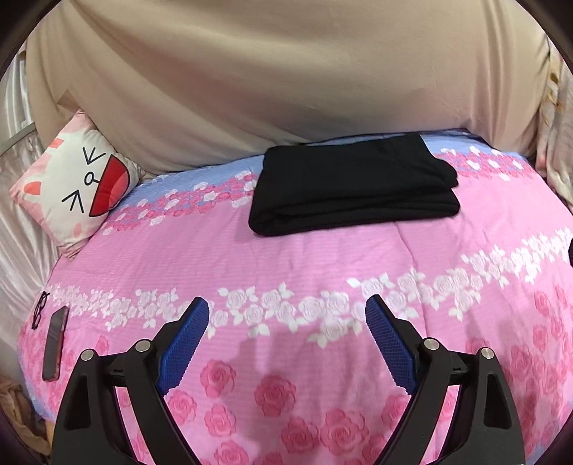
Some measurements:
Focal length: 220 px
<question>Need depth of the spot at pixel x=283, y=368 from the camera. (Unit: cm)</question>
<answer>16.7cm</answer>
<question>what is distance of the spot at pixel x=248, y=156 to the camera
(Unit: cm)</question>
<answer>51.0cm</answer>
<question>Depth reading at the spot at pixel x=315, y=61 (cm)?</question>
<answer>28.1cm</answer>
